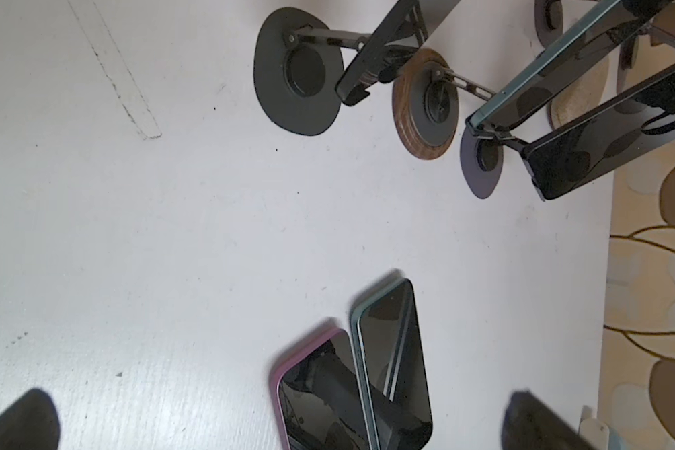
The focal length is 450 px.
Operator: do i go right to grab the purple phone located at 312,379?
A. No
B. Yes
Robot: B.
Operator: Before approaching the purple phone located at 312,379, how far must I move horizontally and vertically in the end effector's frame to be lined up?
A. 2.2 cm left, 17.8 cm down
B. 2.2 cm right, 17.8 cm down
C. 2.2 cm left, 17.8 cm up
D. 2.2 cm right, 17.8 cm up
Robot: B.
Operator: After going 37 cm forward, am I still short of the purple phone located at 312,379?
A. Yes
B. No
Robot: B.
